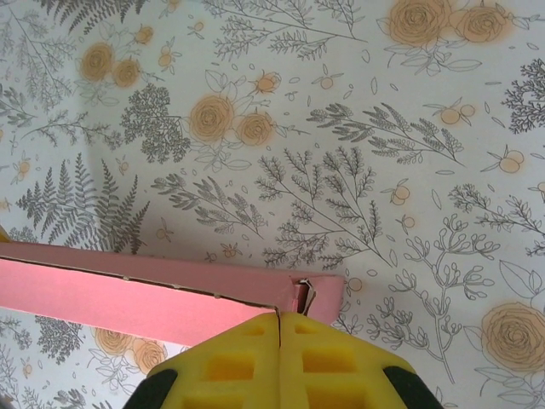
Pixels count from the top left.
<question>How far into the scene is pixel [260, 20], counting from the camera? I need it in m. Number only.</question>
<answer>0.275</answer>
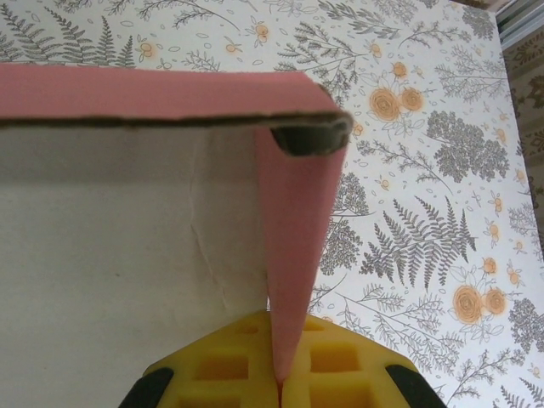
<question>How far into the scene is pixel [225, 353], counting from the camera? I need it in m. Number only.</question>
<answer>0.071</answer>
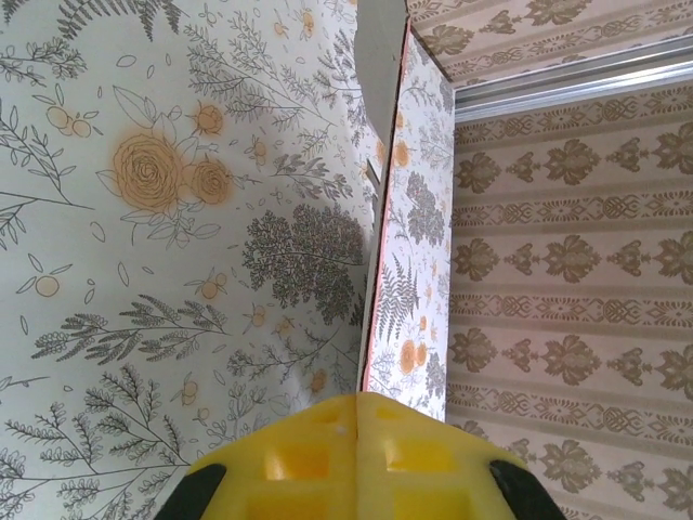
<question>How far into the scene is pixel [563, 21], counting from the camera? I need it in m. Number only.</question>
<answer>0.509</answer>
